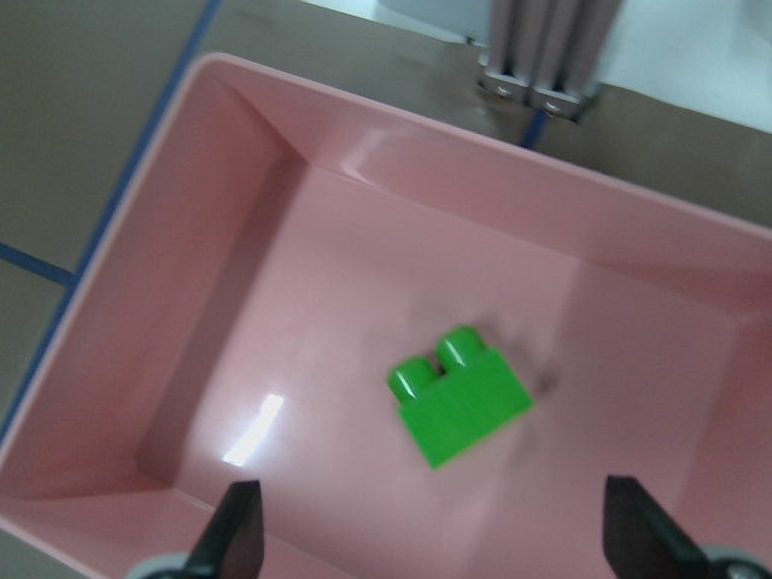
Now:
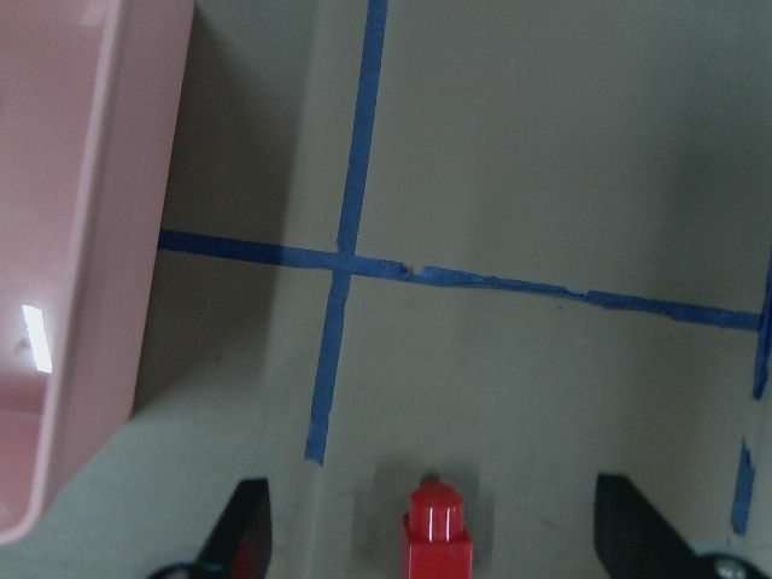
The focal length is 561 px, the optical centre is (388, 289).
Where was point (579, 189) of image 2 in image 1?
out of view
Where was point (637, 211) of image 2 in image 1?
out of view
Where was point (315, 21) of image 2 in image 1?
out of view
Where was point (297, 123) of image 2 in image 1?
out of view
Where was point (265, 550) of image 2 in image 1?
on the gripper
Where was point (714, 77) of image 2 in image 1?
out of view
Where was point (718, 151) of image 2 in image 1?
out of view
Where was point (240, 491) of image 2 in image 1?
on the gripper
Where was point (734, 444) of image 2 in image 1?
out of view
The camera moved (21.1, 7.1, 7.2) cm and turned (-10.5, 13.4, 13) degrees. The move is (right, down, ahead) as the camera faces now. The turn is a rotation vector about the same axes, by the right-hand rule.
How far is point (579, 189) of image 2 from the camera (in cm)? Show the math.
Same point in image 1: out of view, so can't triangulate
Depth ≈ 29.6 cm
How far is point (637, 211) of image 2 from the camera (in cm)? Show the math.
Same point in image 1: out of view, so can't triangulate
Depth ≈ 29.9 cm
